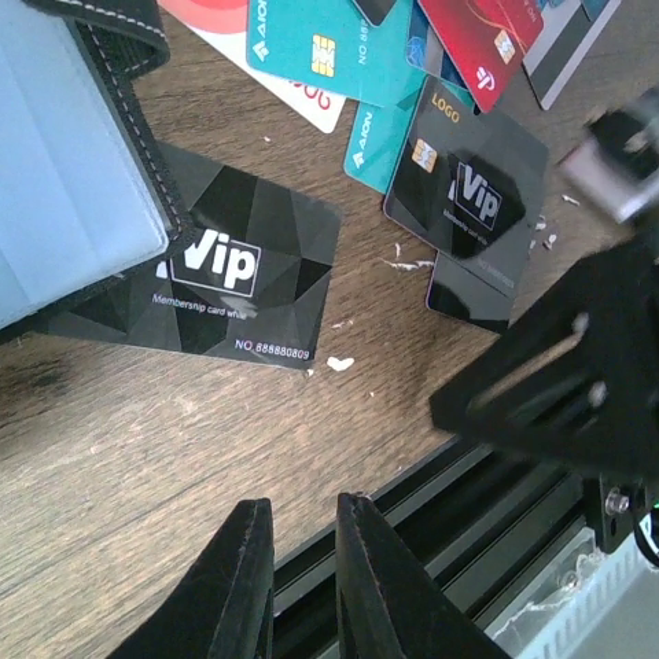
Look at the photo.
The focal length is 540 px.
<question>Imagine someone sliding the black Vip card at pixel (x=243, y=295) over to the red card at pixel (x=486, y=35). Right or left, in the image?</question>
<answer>right</answer>
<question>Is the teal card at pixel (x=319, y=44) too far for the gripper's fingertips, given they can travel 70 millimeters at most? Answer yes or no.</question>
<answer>Yes.</answer>
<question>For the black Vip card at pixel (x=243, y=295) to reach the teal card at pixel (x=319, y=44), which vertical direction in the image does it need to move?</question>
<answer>up</answer>
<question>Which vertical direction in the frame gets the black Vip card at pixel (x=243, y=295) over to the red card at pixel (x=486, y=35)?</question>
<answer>up</answer>
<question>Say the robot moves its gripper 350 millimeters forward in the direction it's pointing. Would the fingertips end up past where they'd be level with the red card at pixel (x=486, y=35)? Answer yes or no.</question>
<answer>Yes.</answer>
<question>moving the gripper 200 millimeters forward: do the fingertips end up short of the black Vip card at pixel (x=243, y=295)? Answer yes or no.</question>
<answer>No.</answer>
